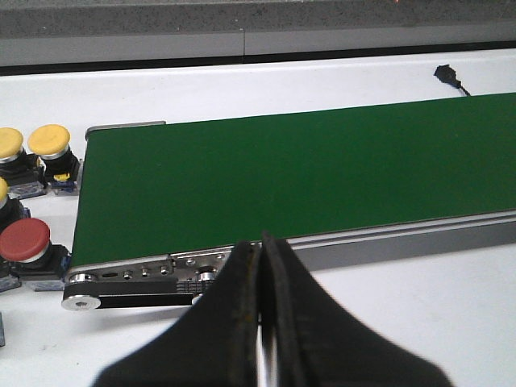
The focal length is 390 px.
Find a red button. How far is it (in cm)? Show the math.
Pixel: (24, 239)
Endpoints: (24, 218), (24, 260)
Span in the image = 260 - 218 = 42 px
True span: about 3.6 cm
Distance from the camera = focal length * true span / span in the image = 390 * 3.6 / 42 = 33.4 cm
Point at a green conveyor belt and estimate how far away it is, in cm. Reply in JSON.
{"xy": [180, 187], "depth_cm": 36.2}
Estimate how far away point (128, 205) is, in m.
0.347
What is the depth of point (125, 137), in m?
0.396
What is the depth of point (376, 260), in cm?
39.3
